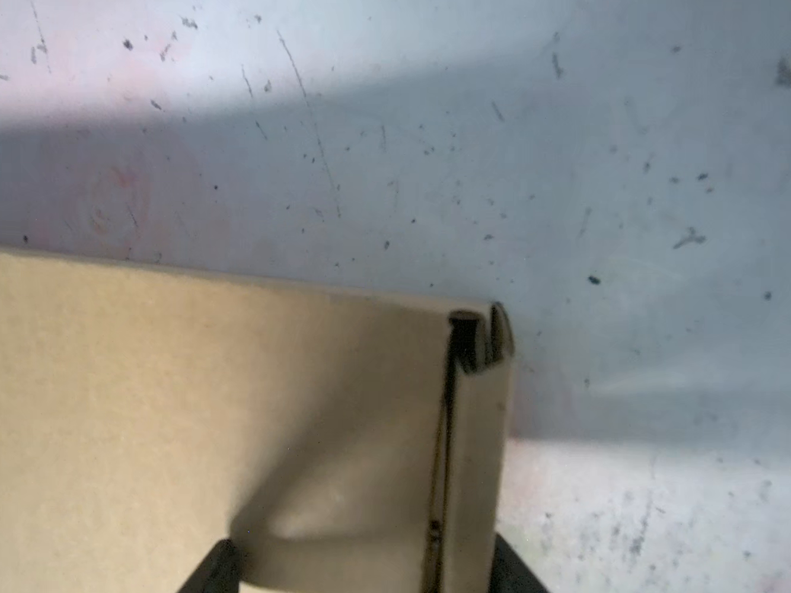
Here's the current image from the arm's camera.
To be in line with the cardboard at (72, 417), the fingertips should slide 76 millimetres to the left.
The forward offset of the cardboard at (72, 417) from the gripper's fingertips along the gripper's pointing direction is 28 millimetres.
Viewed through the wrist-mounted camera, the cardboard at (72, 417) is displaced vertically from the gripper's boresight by 17 millimetres up.
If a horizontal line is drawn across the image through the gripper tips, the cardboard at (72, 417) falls above it.
